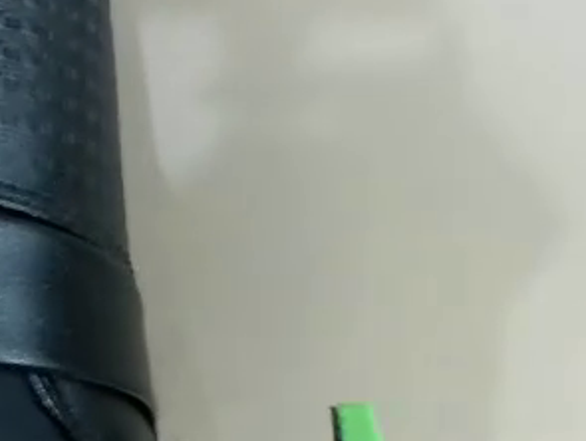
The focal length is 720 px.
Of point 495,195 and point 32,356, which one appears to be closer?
point 32,356

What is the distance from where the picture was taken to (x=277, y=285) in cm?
18.9

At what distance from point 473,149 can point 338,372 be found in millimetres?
71

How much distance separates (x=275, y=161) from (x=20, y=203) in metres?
0.085

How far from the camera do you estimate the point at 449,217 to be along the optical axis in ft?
0.626

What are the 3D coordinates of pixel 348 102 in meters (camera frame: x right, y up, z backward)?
(0.014, 0.030, -0.179)

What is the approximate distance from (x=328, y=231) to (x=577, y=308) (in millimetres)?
81

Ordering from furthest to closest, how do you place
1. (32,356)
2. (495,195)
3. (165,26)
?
1. (495,195)
2. (165,26)
3. (32,356)

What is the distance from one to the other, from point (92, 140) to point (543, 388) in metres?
0.156

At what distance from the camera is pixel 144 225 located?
18.0 cm

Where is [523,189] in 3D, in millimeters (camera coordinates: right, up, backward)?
(63, 9, -192)

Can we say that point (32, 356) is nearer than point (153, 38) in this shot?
Yes

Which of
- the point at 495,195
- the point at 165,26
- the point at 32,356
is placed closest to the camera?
the point at 32,356

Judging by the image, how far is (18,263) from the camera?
4.01 inches

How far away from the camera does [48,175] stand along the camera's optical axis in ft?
0.365

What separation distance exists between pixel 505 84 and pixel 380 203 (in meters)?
0.046

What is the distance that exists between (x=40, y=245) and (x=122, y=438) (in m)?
0.033

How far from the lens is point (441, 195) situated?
0.189 metres

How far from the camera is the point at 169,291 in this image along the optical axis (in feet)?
0.607

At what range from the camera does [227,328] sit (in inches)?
7.47

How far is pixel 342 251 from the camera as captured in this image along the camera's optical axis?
18.9cm

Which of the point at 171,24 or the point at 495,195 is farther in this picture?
the point at 495,195

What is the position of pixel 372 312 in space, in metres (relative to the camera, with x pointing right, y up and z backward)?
(0.022, -0.025, -0.195)
